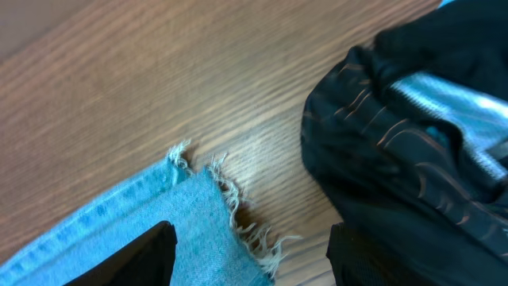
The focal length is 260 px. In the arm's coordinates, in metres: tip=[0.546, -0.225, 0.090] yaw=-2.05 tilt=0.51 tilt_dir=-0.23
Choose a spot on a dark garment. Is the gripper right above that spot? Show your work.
Dark garment: at (418, 201)
Going straight down, the gripper lands at: (270, 198)
Gap right in the image ~ 0.094 m
Gap up in the image ~ 0.004 m
Image right, in the arm's axes = (cos(yaw), sin(yaw)) = (cos(-2.05), sin(-2.05)) = (-0.461, -0.887)
Image up, in the arm's axes = (-sin(yaw), cos(yaw)) = (0.887, -0.461)
Move = gap right * image right + gap up * image up = 0.094 * (-0.461, -0.887) + 0.004 * (0.887, -0.461) = (-0.040, -0.085) m
Goal = tip + move = (0.546, -0.225) + (-0.040, -0.085) = (0.506, -0.310) m
Distance to move = sqrt((-0.040)**2 + (-0.085)**2) = 0.094 m
Lined up (within 0.02 m)? 0.094 >= 0.02, so no
